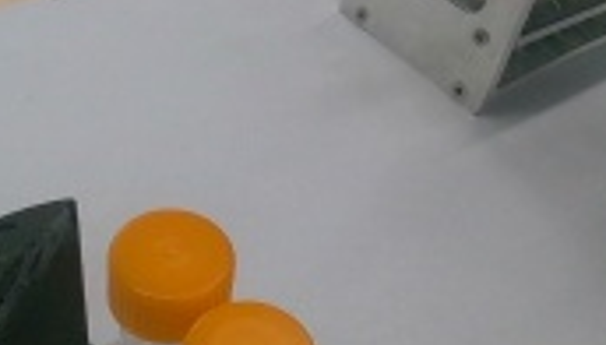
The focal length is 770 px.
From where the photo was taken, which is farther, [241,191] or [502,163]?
[502,163]

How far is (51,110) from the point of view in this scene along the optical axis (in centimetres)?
32.2

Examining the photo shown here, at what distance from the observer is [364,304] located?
276 mm

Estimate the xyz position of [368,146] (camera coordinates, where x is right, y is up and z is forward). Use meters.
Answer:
(0.029, 0.011, 0.343)

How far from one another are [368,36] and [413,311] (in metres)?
0.18

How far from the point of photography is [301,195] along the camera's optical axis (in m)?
0.31

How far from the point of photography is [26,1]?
0.38 meters

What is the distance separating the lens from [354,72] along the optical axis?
1.253 feet

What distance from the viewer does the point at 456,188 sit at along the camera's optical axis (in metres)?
0.33

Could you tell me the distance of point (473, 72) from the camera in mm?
366

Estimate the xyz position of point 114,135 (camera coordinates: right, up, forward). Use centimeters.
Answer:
(-7.9, 1.5, 31.8)

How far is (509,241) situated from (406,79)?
108 mm

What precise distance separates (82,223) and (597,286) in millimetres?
202

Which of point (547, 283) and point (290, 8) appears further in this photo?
point (290, 8)

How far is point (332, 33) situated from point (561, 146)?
5.04 inches

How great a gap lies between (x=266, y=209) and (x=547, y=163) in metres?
0.14

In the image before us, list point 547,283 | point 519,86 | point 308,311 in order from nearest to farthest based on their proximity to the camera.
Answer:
point 308,311 → point 547,283 → point 519,86

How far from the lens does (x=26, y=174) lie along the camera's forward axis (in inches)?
11.55

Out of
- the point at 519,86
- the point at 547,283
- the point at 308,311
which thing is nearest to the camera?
the point at 308,311

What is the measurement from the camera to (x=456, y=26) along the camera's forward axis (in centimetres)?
36.5

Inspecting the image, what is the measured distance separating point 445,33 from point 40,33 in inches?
7.53

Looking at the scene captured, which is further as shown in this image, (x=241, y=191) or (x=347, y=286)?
(x=241, y=191)

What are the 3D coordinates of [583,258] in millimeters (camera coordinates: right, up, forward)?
(115, -36, 315)
